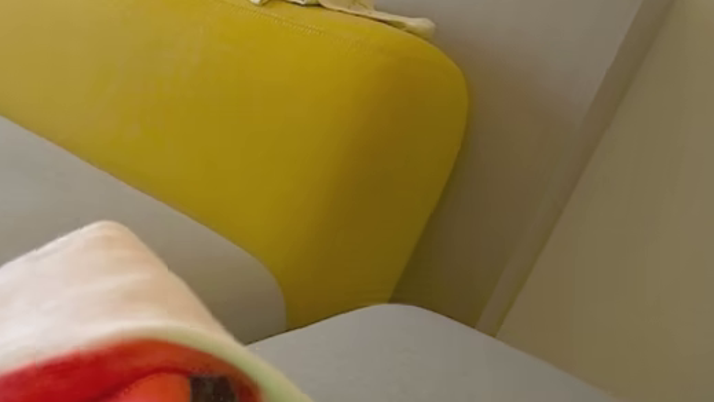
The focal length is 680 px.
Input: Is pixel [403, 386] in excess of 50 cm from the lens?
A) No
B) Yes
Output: B) Yes
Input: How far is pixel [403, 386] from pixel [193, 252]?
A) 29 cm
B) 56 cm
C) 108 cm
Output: A) 29 cm
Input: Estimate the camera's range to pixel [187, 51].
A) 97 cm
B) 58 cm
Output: A) 97 cm
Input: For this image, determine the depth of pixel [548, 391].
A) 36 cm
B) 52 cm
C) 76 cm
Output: C) 76 cm
